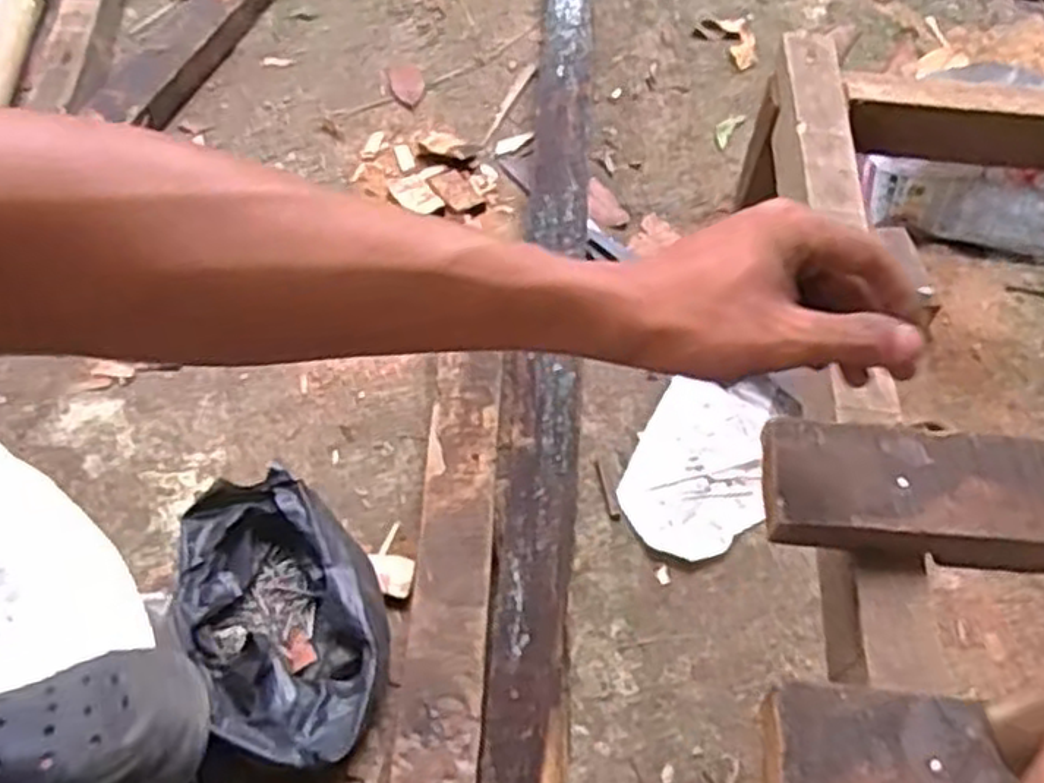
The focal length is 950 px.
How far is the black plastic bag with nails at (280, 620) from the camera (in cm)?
69.5
